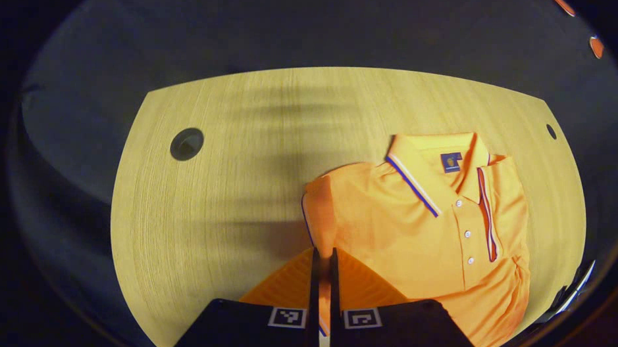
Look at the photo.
I'm trying to tell which is farther from the camera, the spot at pixel (464, 87) or the spot at pixel (374, 23).
the spot at pixel (464, 87)
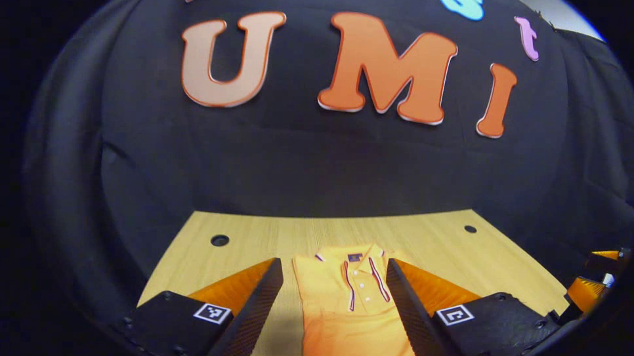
I'm trying to tell which is farther from the camera, the spot at pixel (384, 74) or the spot at pixel (260, 268).
the spot at pixel (384, 74)
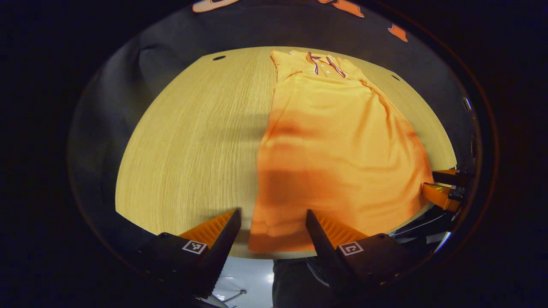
I'm trying to tell which is farther from the camera, the spot at pixel (189, 240) or the spot at pixel (332, 166).
the spot at pixel (332, 166)
